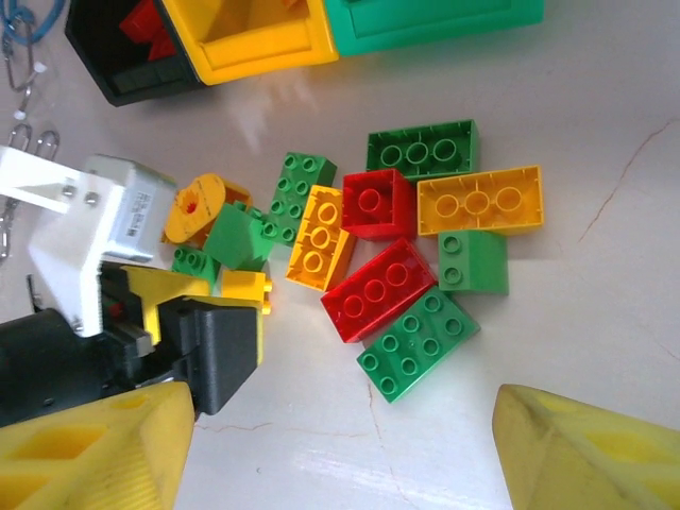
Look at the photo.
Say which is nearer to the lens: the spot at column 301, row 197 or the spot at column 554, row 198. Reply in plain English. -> The spot at column 554, row 198, by the look of it.
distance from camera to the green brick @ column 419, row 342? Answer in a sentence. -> I'd say 0.226m.
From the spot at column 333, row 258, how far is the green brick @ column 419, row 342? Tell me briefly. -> Close to 0.071m.
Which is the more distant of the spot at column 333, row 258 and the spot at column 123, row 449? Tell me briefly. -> The spot at column 333, row 258.
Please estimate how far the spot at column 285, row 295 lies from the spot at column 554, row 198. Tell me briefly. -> Straight line: 0.179m.
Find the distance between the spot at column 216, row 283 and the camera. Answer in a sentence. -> It's 0.326m away.
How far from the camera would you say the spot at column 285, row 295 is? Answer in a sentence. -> I'd estimate 0.295m.
